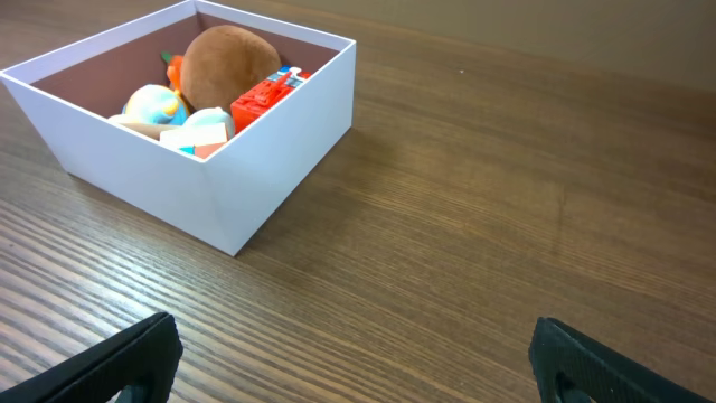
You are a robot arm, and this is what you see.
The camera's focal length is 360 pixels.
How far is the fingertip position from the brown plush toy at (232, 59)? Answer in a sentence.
The straight-line distance between the gripper tips and the brown plush toy at (232, 59) is 292 millimeters.

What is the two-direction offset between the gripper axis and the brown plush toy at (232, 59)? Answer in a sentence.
Move the gripper 109 millimeters to the left and 52 millimeters up.

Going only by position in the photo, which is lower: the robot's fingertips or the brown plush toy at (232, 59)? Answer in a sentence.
In the photo, the robot's fingertips appear lower than the brown plush toy at (232, 59).

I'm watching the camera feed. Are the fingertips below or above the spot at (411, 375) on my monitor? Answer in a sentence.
In the picture, the fingertips are above the spot at (411, 375).

